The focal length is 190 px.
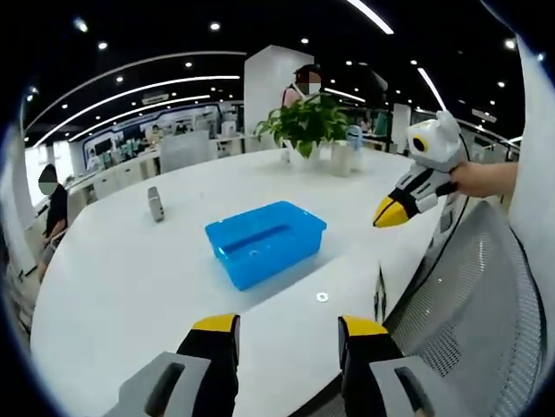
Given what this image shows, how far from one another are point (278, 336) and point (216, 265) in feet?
0.532

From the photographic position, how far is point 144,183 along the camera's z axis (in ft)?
2.676

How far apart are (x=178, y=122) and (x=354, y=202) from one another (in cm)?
509.6

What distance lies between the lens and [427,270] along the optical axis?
24.1cm

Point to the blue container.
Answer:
(263, 242)

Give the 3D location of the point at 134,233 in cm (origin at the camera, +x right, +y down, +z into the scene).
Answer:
(-38.1, 5.4, 39.2)

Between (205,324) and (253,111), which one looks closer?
(205,324)

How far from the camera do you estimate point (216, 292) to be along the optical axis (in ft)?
0.795

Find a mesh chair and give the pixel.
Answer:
[478,296]

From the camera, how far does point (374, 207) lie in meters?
0.465

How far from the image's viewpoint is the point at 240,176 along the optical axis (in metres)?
0.742

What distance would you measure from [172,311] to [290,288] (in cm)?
17.6

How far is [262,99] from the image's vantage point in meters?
2.988

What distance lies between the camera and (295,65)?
8.901 feet

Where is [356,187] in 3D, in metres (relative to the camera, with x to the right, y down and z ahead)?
(0.267, -0.075, 0.603)

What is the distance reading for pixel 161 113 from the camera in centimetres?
379.6

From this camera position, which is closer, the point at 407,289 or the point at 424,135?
the point at 424,135

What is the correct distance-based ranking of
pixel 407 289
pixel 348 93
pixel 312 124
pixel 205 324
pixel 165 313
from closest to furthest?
pixel 205 324
pixel 165 313
pixel 407 289
pixel 312 124
pixel 348 93

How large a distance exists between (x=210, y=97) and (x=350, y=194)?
497.3 centimetres
